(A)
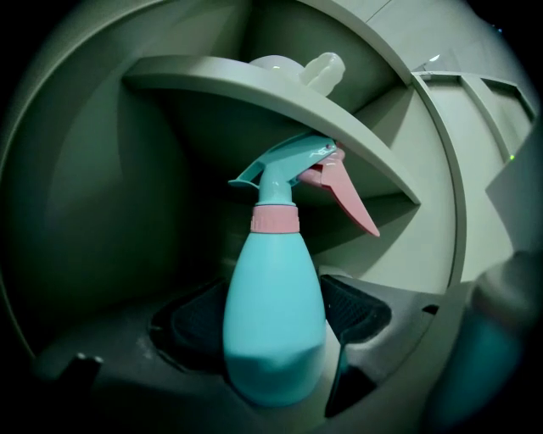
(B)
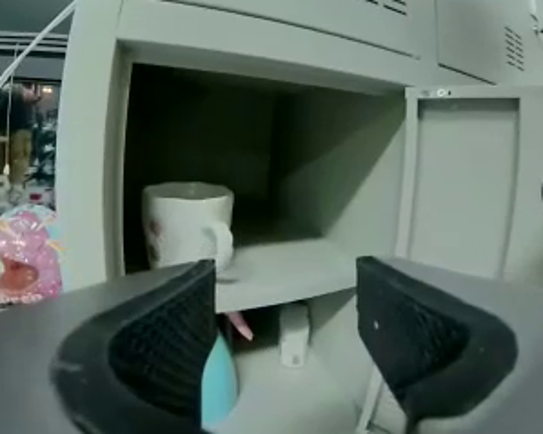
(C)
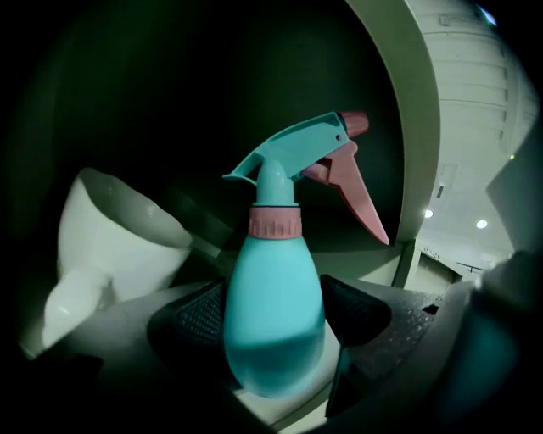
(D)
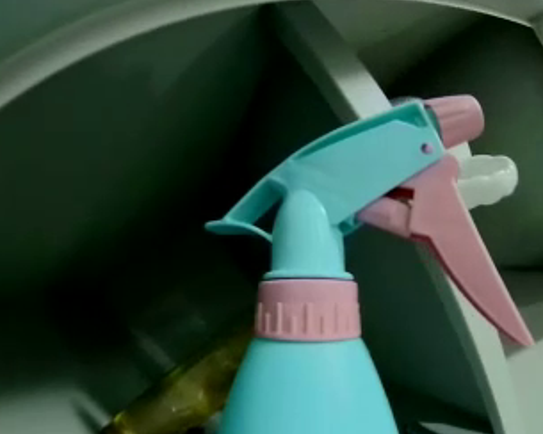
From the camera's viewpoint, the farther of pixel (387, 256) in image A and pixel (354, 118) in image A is pixel (387, 256) in image A.
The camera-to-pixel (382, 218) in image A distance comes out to 162 mm.
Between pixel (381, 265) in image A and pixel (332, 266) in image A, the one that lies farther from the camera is pixel (332, 266) in image A.
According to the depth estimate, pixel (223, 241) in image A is 355 mm from the camera.
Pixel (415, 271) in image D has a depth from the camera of 117 mm.
